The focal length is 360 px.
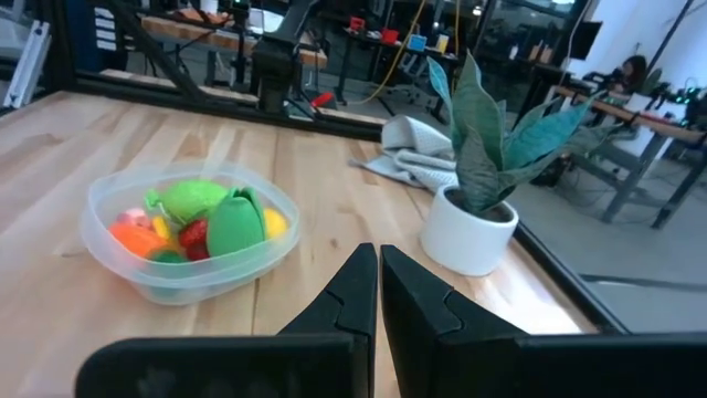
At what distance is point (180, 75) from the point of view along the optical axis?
2.206 ft

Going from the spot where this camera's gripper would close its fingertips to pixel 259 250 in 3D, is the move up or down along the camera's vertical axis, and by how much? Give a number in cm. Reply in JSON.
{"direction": "down", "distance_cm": 2.7}

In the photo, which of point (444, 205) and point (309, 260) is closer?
point (309, 260)

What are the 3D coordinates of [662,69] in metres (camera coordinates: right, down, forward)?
(2.875, -1.185, 3.286)

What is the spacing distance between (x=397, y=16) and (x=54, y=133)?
13.255 ft

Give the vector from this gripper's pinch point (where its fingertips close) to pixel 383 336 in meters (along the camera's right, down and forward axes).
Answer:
(0.018, 0.104, 0.205)

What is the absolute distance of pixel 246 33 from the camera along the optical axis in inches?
62.80

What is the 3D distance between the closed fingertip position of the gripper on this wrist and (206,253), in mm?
246

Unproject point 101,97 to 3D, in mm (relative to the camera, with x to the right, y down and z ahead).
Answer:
(-445, -176, 631)

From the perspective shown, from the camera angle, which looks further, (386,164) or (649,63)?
(649,63)

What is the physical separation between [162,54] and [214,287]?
54.0cm

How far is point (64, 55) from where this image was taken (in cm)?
59.3

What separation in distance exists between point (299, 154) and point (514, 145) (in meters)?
0.35

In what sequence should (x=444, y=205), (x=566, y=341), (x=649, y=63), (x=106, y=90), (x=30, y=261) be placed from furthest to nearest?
(x=649, y=63), (x=106, y=90), (x=444, y=205), (x=30, y=261), (x=566, y=341)

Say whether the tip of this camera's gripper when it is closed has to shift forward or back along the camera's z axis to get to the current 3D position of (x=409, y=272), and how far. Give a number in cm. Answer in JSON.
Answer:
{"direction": "back", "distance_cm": 2.4}

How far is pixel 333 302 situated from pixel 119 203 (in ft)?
1.19

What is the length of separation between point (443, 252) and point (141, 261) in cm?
30.7

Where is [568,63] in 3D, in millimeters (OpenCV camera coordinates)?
(2113, -1303, 3468)

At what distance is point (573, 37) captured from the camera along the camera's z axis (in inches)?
131.97

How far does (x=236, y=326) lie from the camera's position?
0.940ft

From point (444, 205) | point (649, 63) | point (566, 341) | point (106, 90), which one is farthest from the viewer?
point (649, 63)

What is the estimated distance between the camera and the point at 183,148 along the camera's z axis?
537 mm

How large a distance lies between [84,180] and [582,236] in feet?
9.23

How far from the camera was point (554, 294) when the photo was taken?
0.43 meters

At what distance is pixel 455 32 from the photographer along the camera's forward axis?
399.5 cm

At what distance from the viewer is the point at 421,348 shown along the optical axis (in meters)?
0.07

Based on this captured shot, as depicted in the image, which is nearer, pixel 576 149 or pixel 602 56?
pixel 576 149
